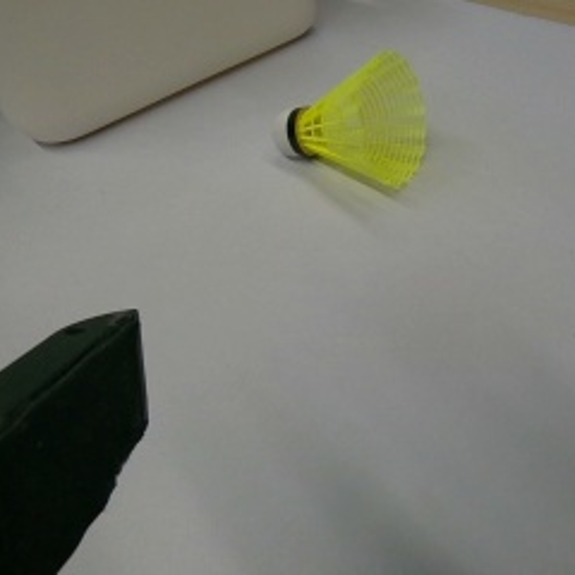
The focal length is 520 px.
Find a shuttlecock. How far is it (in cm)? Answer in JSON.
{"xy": [362, 123], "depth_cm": 26.1}
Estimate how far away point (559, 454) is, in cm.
16.4
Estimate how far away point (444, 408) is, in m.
0.180
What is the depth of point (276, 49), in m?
0.405
